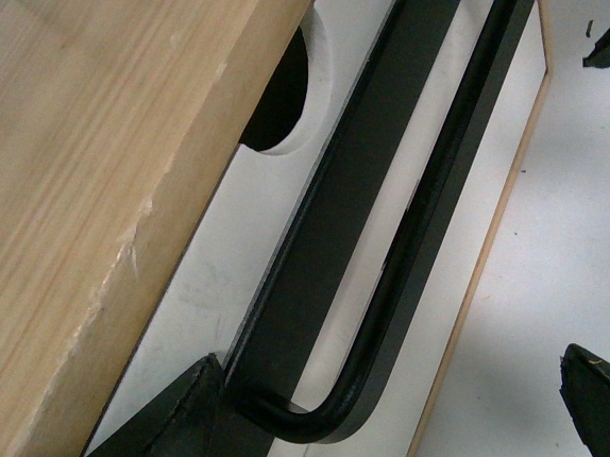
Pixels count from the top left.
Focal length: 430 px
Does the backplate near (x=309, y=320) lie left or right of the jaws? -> Left.
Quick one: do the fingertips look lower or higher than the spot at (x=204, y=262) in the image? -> Lower.
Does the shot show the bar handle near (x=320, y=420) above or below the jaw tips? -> Below.
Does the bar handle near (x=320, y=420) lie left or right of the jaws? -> Left.
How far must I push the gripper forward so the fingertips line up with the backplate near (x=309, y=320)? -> 0.6 in.
